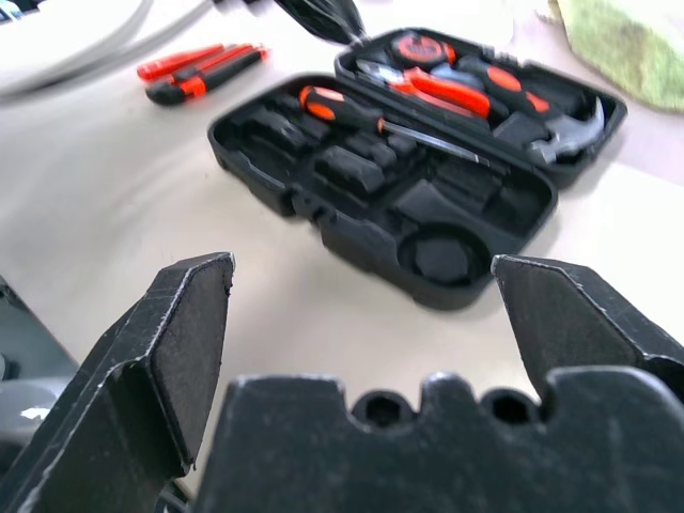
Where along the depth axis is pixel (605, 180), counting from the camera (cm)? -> Approximately 30.6 centimetres.
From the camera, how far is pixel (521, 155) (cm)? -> The depth is 30.7 centimetres.
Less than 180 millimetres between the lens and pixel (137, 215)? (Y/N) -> N
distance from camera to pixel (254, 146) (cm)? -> Depth: 34.0 centimetres.
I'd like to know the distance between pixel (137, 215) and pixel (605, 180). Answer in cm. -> Close to 33.9 centimetres.
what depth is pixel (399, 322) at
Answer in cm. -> Close to 23.7 centimetres.
